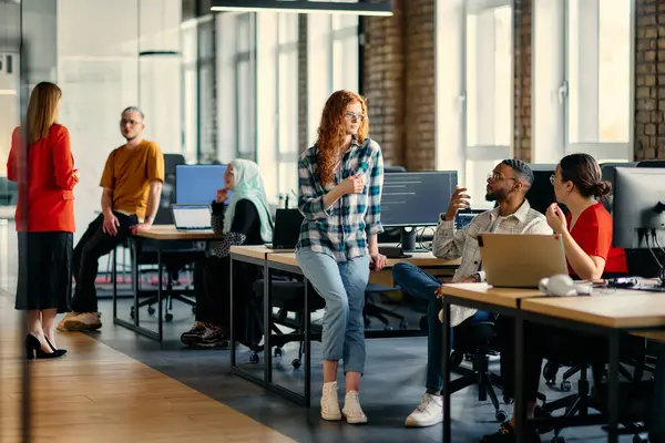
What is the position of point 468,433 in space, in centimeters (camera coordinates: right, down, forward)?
(57, 90, 685)

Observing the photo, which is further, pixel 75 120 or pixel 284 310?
pixel 75 120

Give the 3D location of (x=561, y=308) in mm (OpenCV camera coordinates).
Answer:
(695, 264, 4932)

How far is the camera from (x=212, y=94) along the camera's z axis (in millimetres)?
16924

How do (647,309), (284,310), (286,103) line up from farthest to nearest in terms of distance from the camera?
(286,103) > (284,310) > (647,309)

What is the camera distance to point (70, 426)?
6954 millimetres

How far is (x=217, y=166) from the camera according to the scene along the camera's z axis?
10916mm

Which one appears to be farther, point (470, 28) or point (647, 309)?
point (470, 28)

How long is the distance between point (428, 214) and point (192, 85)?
25.9ft

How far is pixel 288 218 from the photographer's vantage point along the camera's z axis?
8.05 m

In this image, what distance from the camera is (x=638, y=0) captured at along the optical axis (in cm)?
993

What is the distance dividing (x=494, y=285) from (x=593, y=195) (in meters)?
0.83

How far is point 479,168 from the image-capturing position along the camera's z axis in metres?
13.1

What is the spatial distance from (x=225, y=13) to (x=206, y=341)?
7.74m

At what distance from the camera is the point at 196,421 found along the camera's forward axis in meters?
7.10

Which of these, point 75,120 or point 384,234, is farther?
point 75,120

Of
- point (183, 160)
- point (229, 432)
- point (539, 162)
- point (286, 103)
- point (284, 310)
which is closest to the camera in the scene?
point (229, 432)

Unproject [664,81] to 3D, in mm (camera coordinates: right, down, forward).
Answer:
(1981, -837, 9689)

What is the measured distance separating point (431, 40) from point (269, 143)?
4729 millimetres

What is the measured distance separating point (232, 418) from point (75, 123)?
8065 millimetres

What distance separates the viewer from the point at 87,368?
29.7 ft

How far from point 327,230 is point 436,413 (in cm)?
92

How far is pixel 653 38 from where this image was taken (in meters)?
9.78
